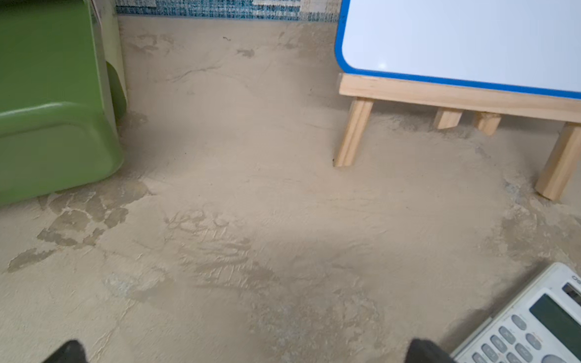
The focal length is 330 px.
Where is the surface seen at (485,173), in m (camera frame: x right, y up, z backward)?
(0.180, 0.008, -0.342)

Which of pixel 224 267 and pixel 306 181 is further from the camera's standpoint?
pixel 306 181

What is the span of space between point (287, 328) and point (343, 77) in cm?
17.6

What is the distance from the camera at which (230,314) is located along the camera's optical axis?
23.9cm

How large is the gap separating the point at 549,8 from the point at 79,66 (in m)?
0.34

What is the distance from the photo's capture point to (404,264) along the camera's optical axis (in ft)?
0.92

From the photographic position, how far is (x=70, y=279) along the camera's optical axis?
0.770 feet

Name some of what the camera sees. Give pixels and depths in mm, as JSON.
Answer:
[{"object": "calculator", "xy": [580, 355], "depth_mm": 244}]

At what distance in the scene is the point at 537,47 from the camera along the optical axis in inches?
10.20

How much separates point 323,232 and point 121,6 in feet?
1.42

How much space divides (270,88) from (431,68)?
171 mm

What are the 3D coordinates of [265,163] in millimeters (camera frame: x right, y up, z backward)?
(-26, 17, -318)

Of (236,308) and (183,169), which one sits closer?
(236,308)

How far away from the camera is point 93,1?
0.775 feet

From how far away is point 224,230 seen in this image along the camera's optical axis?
0.27m

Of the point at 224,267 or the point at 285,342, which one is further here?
the point at 224,267

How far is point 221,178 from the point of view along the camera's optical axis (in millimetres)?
302

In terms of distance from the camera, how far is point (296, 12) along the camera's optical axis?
0.49 meters
